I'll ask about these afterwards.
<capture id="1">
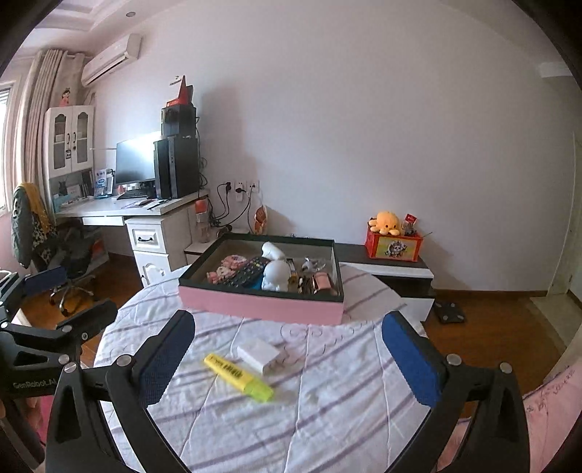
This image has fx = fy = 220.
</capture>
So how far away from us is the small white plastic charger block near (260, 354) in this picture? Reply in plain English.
I'd say 26.7 cm.

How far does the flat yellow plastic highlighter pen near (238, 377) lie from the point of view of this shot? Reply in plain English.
Its depth is about 23.7 cm.

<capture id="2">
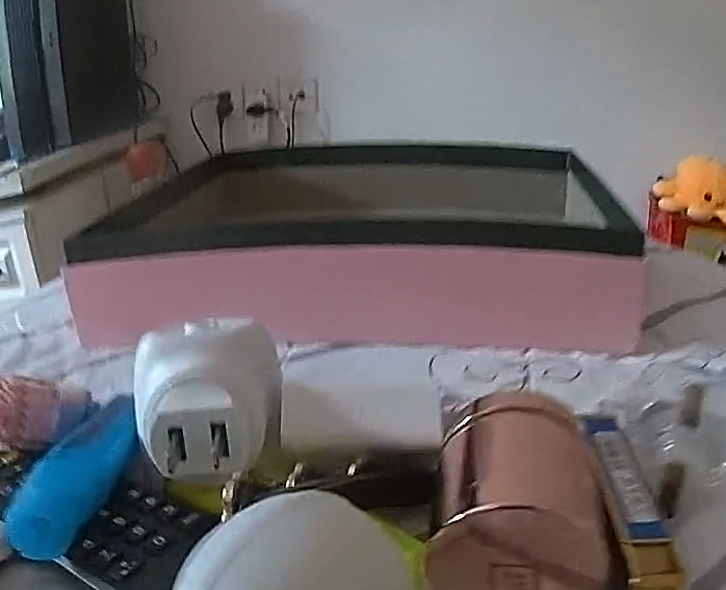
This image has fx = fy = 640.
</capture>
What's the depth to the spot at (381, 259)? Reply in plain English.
28.0 cm.

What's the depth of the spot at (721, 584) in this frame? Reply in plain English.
The spot at (721, 584) sits about 14.4 cm away.

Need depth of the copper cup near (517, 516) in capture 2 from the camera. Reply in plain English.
I'd estimate 13.4 cm.

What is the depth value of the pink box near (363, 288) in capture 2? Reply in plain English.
Roughly 28.6 cm.

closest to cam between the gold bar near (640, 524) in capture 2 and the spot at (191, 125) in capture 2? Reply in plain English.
It's the gold bar near (640, 524) in capture 2.

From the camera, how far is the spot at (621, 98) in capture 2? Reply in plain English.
The depth is 125.1 cm.

